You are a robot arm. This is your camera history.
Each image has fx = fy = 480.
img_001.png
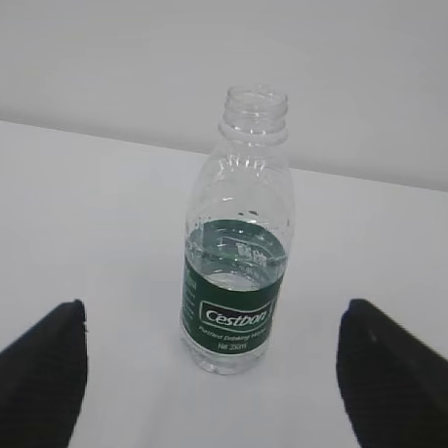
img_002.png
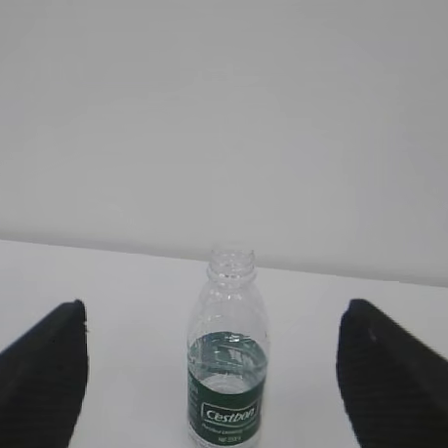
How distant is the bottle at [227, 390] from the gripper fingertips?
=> The bottle at [227, 390] is located 22cm from the end effector's fingertips.
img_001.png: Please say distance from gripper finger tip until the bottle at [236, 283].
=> The bottle at [236, 283] is located 13cm from the end effector's fingertips.
